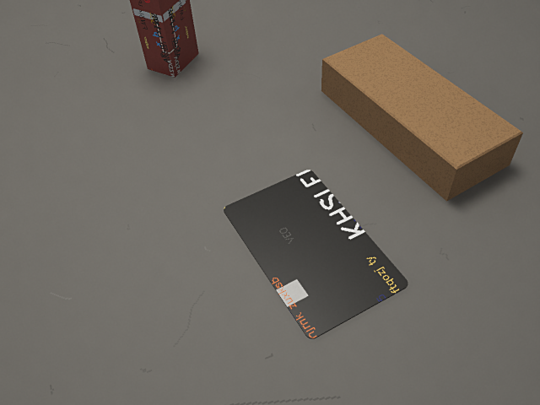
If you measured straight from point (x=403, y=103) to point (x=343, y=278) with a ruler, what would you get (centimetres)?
10.5 cm.
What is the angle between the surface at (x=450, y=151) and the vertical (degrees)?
90 deg.
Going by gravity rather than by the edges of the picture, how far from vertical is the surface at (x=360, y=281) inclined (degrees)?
90 deg.
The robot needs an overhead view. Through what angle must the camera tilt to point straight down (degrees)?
40 deg.
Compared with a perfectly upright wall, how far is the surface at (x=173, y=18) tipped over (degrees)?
0 deg.
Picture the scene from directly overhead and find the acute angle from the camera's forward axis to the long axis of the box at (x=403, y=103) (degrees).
29 deg.
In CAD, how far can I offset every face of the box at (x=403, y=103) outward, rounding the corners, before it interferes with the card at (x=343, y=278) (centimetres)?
4.4 cm.
